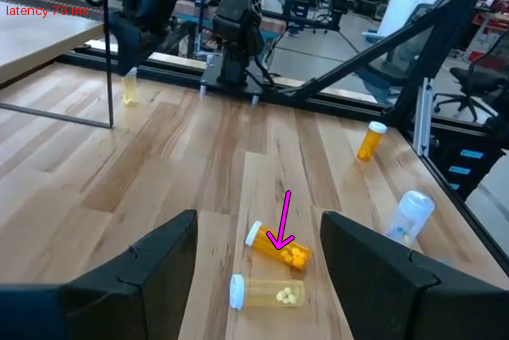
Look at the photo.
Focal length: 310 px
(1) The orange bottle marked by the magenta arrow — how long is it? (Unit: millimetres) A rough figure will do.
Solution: about 63 millimeters
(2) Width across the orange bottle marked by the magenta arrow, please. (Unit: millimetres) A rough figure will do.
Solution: about 25 millimeters
